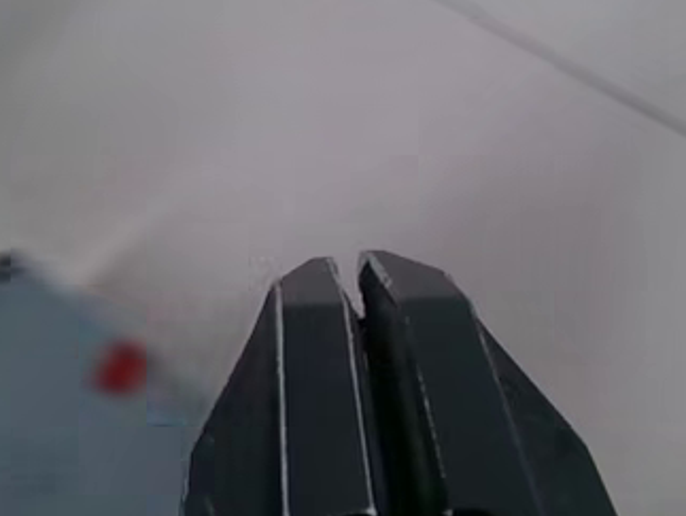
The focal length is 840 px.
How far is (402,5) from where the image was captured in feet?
0.928

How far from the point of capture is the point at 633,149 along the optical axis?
237 millimetres

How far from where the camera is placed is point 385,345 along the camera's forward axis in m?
0.077

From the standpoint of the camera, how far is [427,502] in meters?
0.063

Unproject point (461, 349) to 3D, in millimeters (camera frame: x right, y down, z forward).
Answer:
(10, 8, 72)

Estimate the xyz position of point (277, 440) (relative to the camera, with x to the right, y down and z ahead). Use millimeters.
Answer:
(-5, 14, 65)

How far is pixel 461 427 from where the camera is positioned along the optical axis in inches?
2.58

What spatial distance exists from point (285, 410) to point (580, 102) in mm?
205

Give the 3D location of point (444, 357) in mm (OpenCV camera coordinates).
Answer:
(8, 8, 71)

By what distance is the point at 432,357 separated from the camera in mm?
71

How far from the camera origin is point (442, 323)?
0.246 feet

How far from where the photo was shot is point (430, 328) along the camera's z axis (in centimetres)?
7.4

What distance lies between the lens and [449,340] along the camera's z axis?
0.073 metres
